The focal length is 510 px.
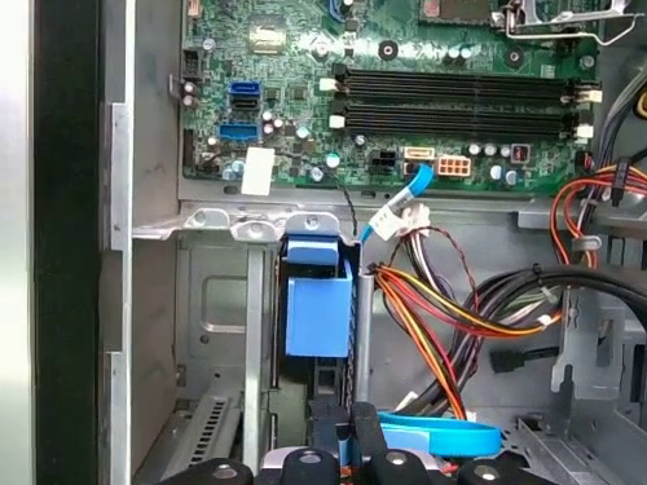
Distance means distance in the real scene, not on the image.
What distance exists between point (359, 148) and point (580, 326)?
0.155 meters

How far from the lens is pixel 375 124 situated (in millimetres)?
294

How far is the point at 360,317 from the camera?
0.180 m

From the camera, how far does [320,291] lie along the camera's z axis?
168mm

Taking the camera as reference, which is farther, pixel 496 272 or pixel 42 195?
pixel 496 272

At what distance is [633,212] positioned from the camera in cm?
27.5

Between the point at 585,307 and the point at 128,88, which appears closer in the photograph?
the point at 128,88

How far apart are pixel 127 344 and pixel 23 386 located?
0.227 m

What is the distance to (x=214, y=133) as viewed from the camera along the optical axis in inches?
11.69

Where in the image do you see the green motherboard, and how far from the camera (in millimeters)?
[416, 53], 298 millimeters

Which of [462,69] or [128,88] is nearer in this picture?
[128,88]

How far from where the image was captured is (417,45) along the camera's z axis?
0.976 feet

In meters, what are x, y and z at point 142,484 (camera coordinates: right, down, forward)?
(-0.078, 0.104, 0.220)

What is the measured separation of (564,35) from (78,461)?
309 mm

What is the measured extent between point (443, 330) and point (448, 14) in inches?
7.41

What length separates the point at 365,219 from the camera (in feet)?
1.040

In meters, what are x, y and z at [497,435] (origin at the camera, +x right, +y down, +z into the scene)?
(0.058, 0.064, 0.173)

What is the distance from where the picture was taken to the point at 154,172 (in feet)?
0.843
